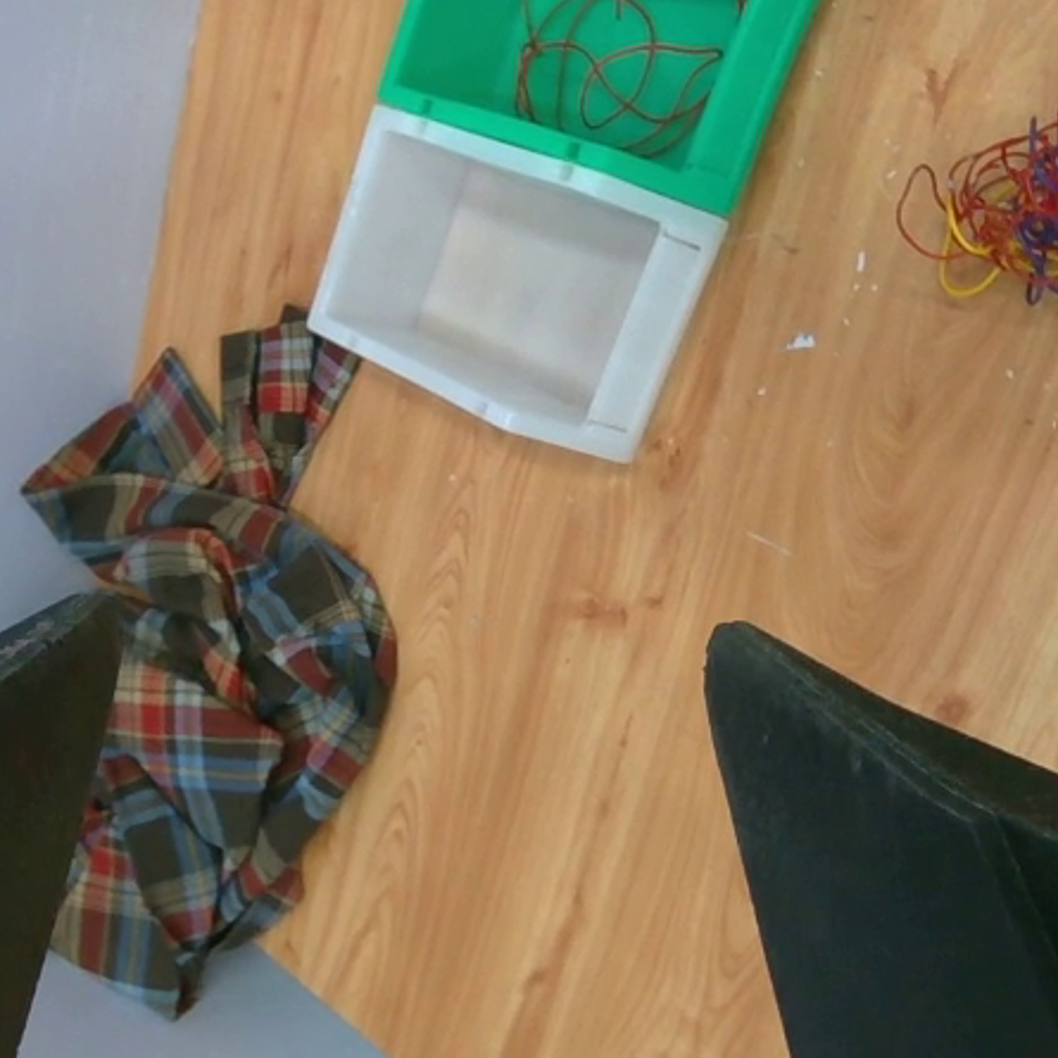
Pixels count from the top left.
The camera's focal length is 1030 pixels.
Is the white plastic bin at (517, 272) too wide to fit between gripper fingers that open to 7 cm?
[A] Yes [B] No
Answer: [A]
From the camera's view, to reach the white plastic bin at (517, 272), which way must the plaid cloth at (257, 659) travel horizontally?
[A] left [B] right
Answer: [B]
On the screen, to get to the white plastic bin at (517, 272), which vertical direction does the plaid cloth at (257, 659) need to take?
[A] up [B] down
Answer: [A]
